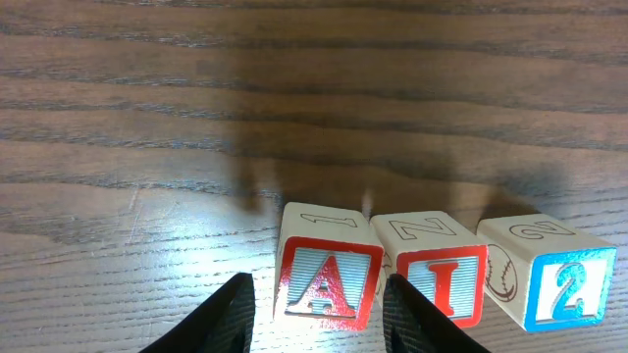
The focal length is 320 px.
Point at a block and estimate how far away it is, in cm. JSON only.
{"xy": [550, 261], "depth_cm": 10.0}
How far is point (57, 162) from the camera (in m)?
0.106
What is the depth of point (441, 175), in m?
0.122
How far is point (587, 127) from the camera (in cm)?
12.3
